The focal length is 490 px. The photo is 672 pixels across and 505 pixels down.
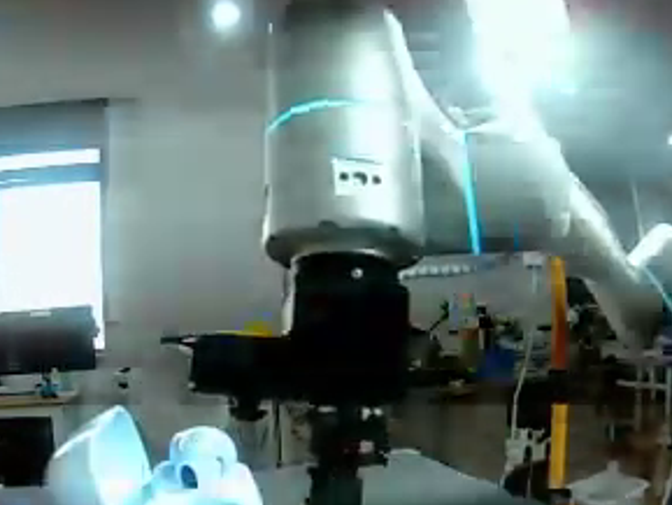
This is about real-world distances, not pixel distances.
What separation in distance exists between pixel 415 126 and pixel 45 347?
7.601 feet

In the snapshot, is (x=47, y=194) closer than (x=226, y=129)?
Yes

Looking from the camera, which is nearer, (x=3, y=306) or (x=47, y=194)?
(x=3, y=306)

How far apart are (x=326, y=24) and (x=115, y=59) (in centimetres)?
273.4

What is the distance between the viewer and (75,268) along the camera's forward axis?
2.539m

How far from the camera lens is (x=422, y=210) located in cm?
27.9

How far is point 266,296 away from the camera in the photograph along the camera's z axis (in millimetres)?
2850

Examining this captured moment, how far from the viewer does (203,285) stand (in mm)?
2734

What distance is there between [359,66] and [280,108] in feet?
0.183

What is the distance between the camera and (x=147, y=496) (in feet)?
0.279

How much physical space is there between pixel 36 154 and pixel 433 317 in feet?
8.666

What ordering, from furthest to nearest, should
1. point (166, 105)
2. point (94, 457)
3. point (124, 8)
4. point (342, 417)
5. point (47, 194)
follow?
point (166, 105) → point (47, 194) → point (124, 8) → point (342, 417) → point (94, 457)

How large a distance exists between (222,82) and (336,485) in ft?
10.248

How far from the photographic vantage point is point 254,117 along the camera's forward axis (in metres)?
3.049

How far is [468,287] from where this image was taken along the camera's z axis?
3203 mm

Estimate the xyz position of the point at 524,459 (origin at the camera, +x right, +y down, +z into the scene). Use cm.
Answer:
(71.9, 68.6, 156.4)

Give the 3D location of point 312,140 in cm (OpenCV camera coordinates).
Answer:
(-1.1, -6.2, 27.0)

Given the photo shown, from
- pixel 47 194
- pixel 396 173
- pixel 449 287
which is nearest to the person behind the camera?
pixel 396 173

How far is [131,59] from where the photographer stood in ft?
8.411

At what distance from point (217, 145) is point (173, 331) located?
1176mm

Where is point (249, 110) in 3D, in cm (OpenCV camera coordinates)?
(-51.0, -92.5, 304.9)

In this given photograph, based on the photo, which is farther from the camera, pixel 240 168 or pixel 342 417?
pixel 240 168

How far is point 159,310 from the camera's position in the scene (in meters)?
2.623
